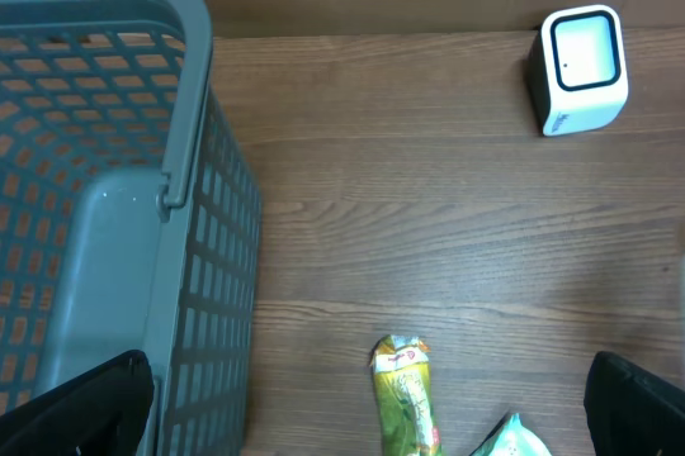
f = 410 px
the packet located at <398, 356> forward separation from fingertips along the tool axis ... 25.3 cm
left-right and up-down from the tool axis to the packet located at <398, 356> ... Right: 3.7 cm / down: 23.3 cm
